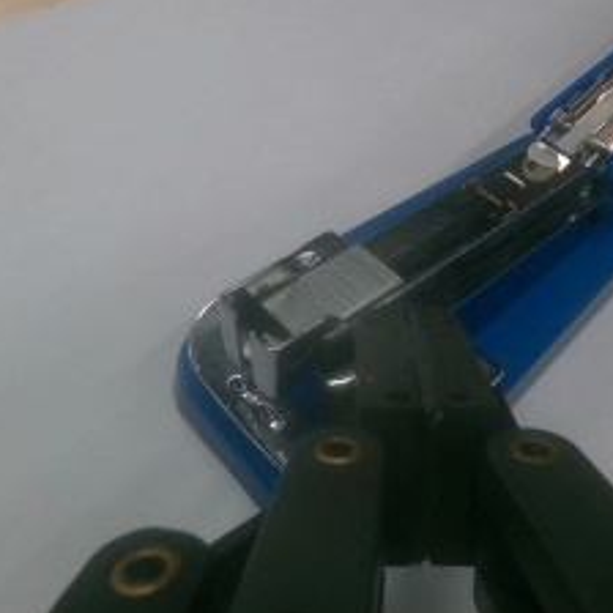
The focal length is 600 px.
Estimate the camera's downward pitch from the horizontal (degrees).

51 deg

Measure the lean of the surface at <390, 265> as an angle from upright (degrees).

75 deg

